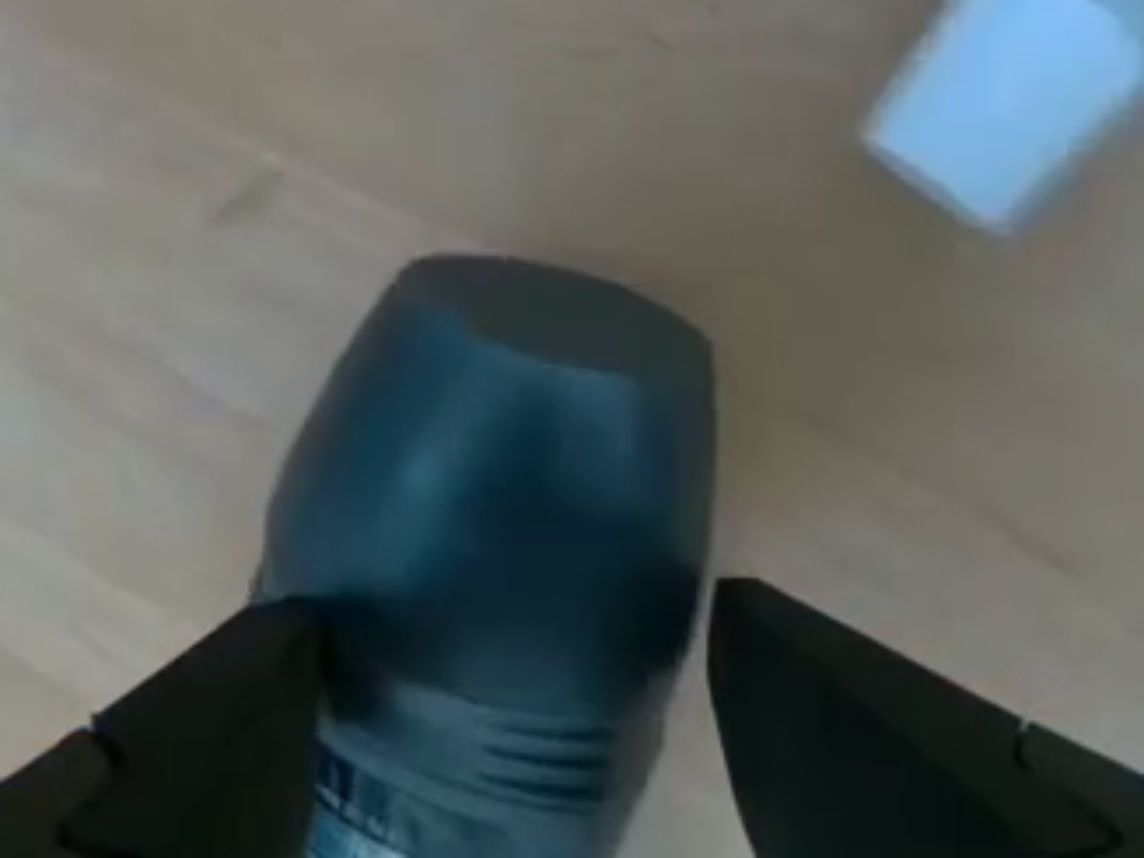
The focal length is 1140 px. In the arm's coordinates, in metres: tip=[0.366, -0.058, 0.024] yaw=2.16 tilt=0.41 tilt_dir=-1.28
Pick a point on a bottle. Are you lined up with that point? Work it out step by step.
Bottle: at (481, 537)
Where the gripper would land: (509, 619)
Offset right in the picture ≈ -0.001 m
Offset up in the picture ≈ 0.011 m
Picture right, in the arm's axes = (cos(yaw), sin(yaw)) = (cos(2.16), sin(2.16)) = (-0.556, 0.831)
Picture up, in the arm's axes = (-sin(yaw), cos(yaw)) = (-0.831, -0.556)
Move = offset right × picture right + offset up × picture up = -0.001 × (-0.556, 0.831) + 0.011 × (-0.831, -0.556) = (-0.009, -0.007) m
Target = tip + move = (0.366, -0.058) + (-0.009, -0.007) = (0.357, -0.065) m
Length of the move = √((-0.009)² + (-0.007)²) = 0.011 m
Lined up (within 0.02 m)? 0.011 < 0.02, so yes
